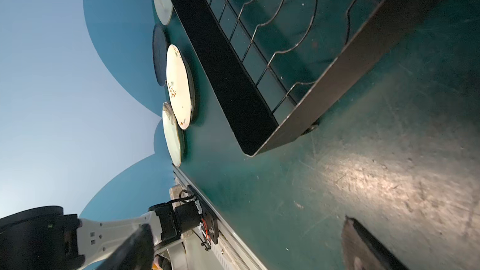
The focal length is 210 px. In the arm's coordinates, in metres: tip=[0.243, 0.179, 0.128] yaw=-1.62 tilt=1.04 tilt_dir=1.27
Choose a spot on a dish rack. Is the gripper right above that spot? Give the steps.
Dish rack: at (225, 66)
Going straight down, the gripper lands at: (377, 163)
Gap right in the picture ~ -0.147 m
Gap up in the picture ~ 0.063 m
Picture right, in the arm's axes = (cos(yaw), sin(yaw)) = (cos(-1.62), sin(-1.62)) = (-0.049, -0.999)
Picture up, in the arm's axes = (-sin(yaw), cos(yaw)) = (0.999, -0.049)
Move = gap right * picture right + gap up * picture up = -0.147 * (-0.049, -0.999) + 0.063 * (0.999, -0.049) = (0.070, 0.144) m
Goal = tip + move = (0.243, 0.179) + (0.070, 0.144) = (0.313, 0.323) m
Distance to move = sqrt(0.070**2 + 0.144**2) = 0.160 m
Lined up (within 0.02 m)? 0.160 >= 0.02, so no
